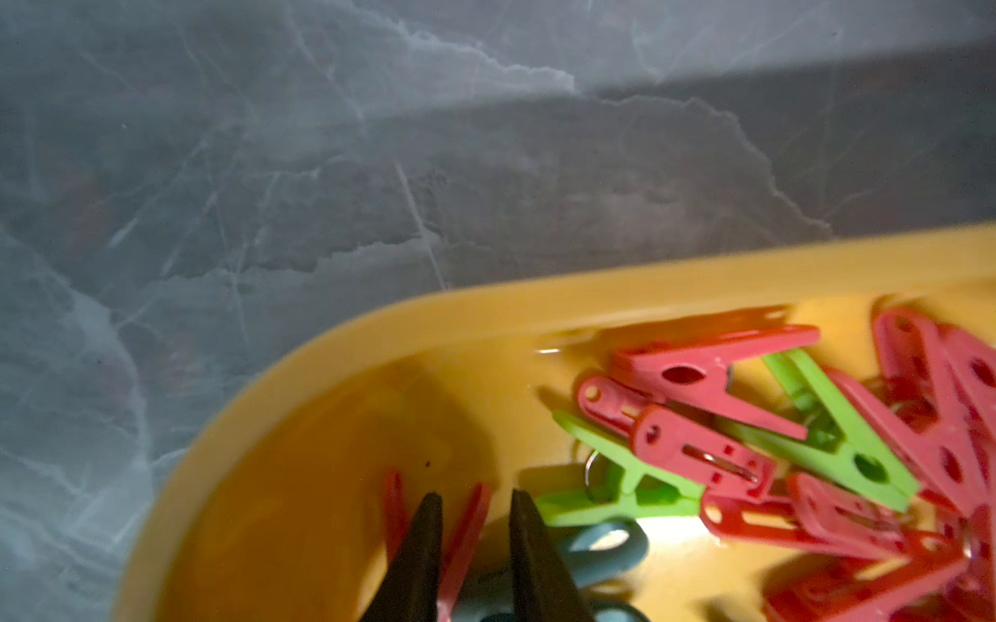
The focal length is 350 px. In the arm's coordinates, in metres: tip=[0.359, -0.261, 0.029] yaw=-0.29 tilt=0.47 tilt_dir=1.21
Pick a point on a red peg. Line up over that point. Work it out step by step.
Red peg: pixel (464, 533)
Spot straight below the gripper: (482, 504)
Gap right in the picture ~ -0.005 m
Gap up in the picture ~ -0.007 m
Picture right, in the arm's axes = (cos(yaw), sin(yaw)) = (cos(-0.29), sin(-0.29)) = (0.958, -0.286)
Picture up, in the arm's axes = (-sin(yaw), cos(yaw)) = (0.286, 0.958)
Move = gap right * picture right + gap up * picture up = -0.005 * (0.958, -0.286) + (-0.007) * (0.286, 0.958) = (-0.007, -0.005) m
New position = tip + move = (0.359, -0.261) + (-0.007, -0.005) = (0.352, -0.266) m
Distance to move = sqrt((-0.007)**2 + (-0.005)**2) = 0.009 m
Lined up already (within 0.02 m)? 0.009 < 0.02, so yes
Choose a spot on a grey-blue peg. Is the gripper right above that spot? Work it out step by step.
Grey-blue peg: pixel (603, 544)
Spot straight below the gripper: (482, 504)
Gap right in the picture ~ 0.035 m
Gap up in the picture ~ -0.013 m
Picture right, in the arm's axes = (cos(yaw), sin(yaw)) = (cos(-0.29), sin(-0.29)) = (0.958, -0.286)
Picture up, in the arm's axes = (-sin(yaw), cos(yaw)) = (0.286, 0.958)
Move = gap right * picture right + gap up * picture up = 0.035 * (0.958, -0.286) + (-0.013) * (0.286, 0.958) = (0.030, -0.022) m
New position = tip + move = (0.359, -0.261) + (0.030, -0.022) = (0.389, -0.283) m
Distance to move = sqrt(0.030**2 + (-0.022)**2) = 0.037 m
Lined up (within 0.02 m)? 0.037 >= 0.02, so no
